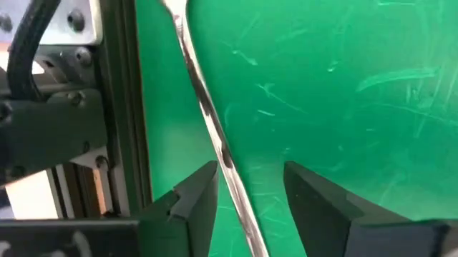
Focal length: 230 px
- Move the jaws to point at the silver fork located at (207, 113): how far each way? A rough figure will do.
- 0.02 m to the left, 0.02 m up
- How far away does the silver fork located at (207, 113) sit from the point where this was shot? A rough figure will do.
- 0.13 m
